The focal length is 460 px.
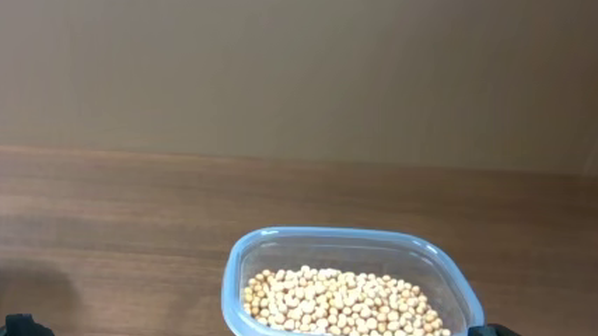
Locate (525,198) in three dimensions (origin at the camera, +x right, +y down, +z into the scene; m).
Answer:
(0.290, 0.039, 0.609)

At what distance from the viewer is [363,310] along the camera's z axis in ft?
1.036

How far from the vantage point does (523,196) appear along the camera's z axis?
0.612 meters

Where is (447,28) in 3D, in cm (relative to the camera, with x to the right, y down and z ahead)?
(18.5, -17.5, 59.2)

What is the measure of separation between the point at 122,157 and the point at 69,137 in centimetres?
8.4

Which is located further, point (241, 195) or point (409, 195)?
point (409, 195)

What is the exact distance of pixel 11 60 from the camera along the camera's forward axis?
55.1cm

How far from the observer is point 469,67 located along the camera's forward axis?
61.6cm

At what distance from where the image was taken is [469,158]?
67.6cm

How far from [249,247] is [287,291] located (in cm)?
4.2

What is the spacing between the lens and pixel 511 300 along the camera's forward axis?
0.416 meters

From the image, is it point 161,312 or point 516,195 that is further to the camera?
point 516,195

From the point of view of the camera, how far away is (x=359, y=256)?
0.354 metres

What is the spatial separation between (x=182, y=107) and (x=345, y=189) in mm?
241

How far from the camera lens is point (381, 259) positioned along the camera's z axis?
1.164ft

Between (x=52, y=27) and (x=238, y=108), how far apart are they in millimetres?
253

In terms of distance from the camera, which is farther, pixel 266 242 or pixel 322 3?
pixel 322 3

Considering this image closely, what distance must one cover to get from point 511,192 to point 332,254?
1.224ft

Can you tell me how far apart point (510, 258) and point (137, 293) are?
1.198 feet

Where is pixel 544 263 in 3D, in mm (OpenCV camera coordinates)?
(244, 96, 474)

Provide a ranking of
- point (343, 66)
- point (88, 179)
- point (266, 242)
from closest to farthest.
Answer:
1. point (266, 242)
2. point (88, 179)
3. point (343, 66)

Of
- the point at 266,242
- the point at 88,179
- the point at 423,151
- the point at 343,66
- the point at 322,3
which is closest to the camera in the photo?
the point at 266,242

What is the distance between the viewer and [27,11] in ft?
1.734
